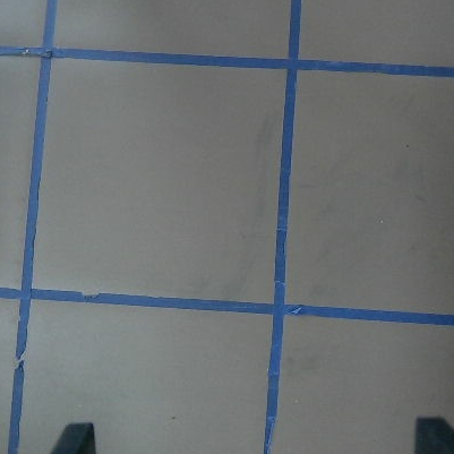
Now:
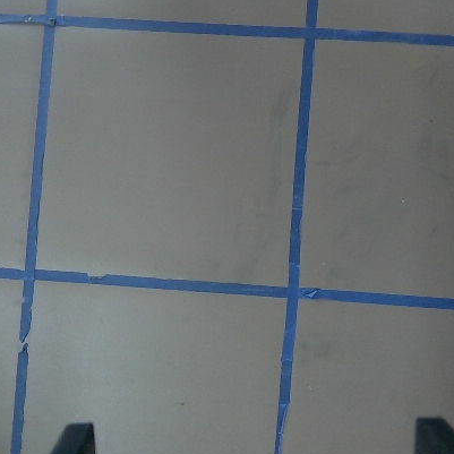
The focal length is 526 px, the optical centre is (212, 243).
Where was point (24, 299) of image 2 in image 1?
[20, 317]
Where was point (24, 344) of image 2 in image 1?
[20, 361]
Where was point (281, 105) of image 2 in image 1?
[265, 132]
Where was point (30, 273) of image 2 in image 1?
[26, 292]
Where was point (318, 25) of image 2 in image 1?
[300, 56]
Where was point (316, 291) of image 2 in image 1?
[300, 307]
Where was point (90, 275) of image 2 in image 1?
[84, 294]
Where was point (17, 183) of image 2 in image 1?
[14, 207]
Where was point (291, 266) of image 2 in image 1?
[277, 284]
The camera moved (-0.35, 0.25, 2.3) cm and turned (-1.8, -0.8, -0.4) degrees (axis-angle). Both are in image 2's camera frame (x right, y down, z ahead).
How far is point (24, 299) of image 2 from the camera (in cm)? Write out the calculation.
In image 1: (20, 317)
Lens distortion: small
Without the rotation = (20, 317) rotated by (1.8, 0.8, 0.4) degrees = (29, 299)
Disparity in x = 29 - 24 = 5 px, too small to triangulate
Depth by eye ≈ 48.8 cm
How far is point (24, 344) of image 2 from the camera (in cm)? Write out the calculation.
In image 1: (20, 361)
Lens distortion: small
Without the rotation = (20, 361) rotated by (1.8, 0.8, 0.4) degrees = (29, 342)
Disparity in x = 29 - 24 = 5 px, too small to triangulate
Depth by eye ≈ 48.8 cm
